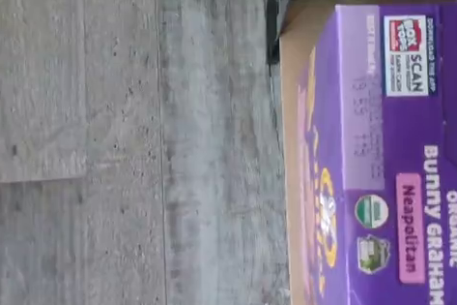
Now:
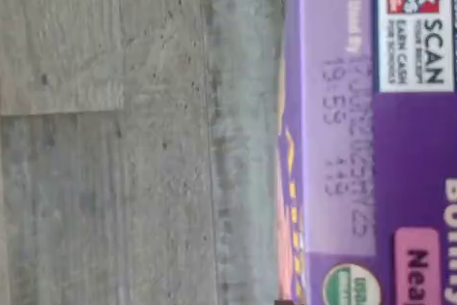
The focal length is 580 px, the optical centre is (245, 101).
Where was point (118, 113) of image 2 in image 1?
[80, 181]
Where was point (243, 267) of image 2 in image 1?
out of view
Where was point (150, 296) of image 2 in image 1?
out of view
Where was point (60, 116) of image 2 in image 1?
[27, 183]
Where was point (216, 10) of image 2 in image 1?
[172, 87]
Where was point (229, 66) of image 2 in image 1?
[182, 137]
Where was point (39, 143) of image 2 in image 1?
[6, 209]
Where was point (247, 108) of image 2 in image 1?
[199, 176]
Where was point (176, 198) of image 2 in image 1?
[131, 259]
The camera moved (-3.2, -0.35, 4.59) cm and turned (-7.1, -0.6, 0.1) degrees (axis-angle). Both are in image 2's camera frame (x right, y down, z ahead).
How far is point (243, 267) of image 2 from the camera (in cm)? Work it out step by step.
Match in image 1: out of view, so can't triangulate
Depth by eye ≈ 40.2 cm
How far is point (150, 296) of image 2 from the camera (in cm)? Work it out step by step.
Match in image 1: out of view, so can't triangulate
Depth by eye ≈ 40.1 cm
